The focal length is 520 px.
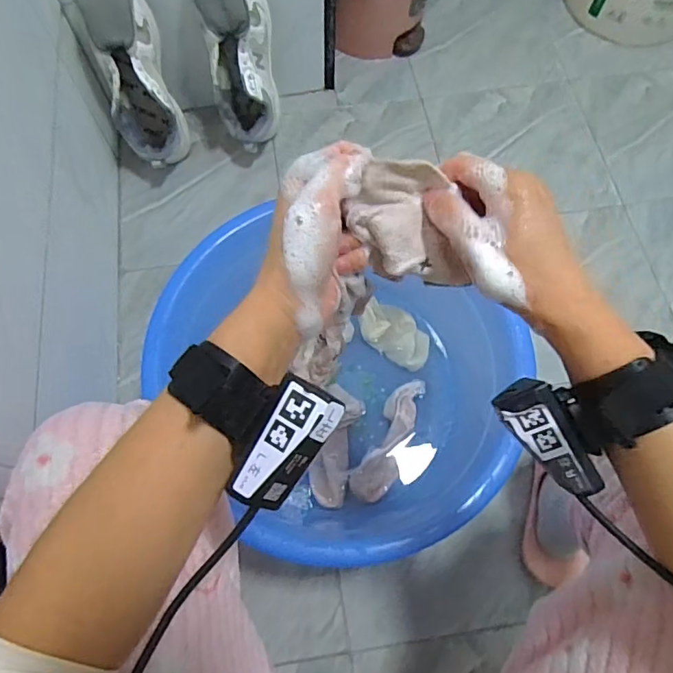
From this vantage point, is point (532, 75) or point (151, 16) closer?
point (151, 16)

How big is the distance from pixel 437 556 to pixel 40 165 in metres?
0.72

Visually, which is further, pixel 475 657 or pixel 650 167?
pixel 650 167

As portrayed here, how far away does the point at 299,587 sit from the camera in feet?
2.30

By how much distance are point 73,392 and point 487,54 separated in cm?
104.7

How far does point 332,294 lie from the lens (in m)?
0.31

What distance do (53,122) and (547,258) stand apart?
0.69 meters

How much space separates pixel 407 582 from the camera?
27.81 inches

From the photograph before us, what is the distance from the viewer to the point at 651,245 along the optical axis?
3.045ft

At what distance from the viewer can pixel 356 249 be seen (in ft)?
1.06

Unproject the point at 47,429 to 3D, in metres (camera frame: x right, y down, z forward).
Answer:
(-0.178, 0.057, 0.313)

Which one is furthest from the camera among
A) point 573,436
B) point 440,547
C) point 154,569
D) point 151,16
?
point 151,16

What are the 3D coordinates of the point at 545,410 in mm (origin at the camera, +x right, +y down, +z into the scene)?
(118, 42, 300)

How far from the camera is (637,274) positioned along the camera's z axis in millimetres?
903

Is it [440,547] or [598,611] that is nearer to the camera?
[598,611]

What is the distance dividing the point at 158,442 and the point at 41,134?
560 millimetres

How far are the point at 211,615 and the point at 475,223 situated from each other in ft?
0.97

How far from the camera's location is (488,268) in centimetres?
28.8

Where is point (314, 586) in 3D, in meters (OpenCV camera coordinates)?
(-0.031, 0.336, 0.705)

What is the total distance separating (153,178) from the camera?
0.96m

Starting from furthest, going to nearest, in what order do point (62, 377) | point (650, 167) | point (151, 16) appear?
point (650, 167), point (151, 16), point (62, 377)

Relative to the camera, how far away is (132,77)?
31.56 inches

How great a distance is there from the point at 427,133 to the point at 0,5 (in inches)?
28.03
